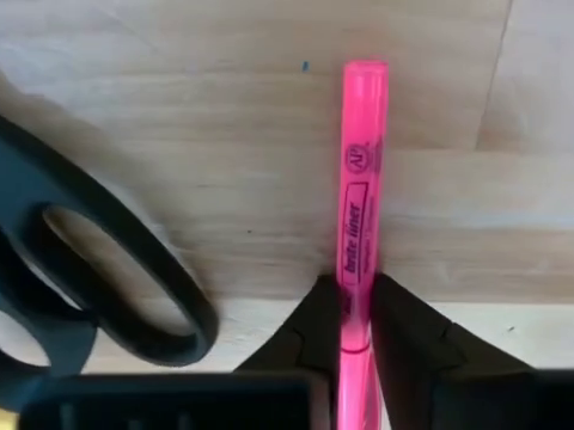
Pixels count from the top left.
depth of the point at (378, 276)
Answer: 9.6 cm
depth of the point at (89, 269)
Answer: 9.7 cm
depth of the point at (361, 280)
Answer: 9.1 cm
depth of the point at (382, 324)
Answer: 8.4 cm
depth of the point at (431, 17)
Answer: 6.8 cm
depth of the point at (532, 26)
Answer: 6.9 cm
